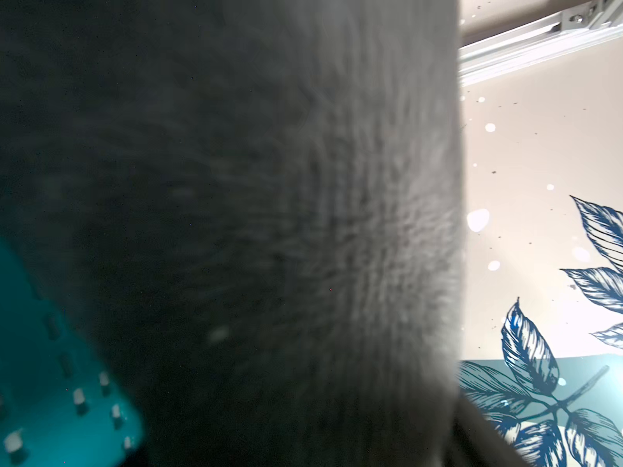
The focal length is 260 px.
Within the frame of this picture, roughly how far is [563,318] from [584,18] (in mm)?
373

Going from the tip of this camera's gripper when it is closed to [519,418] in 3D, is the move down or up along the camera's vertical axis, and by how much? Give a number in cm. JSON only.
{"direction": "down", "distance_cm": 20.2}

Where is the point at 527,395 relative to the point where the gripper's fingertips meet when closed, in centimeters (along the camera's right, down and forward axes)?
(30.2, 16.9, 25.8)

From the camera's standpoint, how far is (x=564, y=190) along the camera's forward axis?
0.34 m

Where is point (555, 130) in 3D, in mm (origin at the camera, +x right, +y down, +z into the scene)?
(350, -137, 344)

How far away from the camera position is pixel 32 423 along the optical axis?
0.339ft

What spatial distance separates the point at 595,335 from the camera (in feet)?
1.06

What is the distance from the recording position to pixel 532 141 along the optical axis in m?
0.35

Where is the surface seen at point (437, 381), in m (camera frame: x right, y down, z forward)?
(0.032, 0.035, 0.065)

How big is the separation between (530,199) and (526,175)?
0.03 metres

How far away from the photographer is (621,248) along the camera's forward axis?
314mm

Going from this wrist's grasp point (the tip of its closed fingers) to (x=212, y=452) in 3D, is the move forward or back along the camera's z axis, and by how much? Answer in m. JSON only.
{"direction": "back", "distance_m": 0.035}

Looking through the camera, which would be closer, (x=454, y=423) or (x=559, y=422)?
(x=454, y=423)

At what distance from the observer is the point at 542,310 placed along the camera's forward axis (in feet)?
1.14

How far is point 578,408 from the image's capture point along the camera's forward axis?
33.1cm

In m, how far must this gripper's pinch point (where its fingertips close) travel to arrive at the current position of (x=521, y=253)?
0.40

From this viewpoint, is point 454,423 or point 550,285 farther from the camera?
point 550,285

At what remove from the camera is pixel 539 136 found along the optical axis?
35.1 cm

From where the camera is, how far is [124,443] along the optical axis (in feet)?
0.42

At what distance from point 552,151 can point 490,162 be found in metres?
0.08

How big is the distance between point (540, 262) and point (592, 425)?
0.21m

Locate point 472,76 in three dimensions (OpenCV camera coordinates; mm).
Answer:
(246, -223, 376)

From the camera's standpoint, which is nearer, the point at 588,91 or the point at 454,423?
the point at 454,423

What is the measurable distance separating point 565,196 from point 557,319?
162 millimetres

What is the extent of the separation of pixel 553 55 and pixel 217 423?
541 millimetres
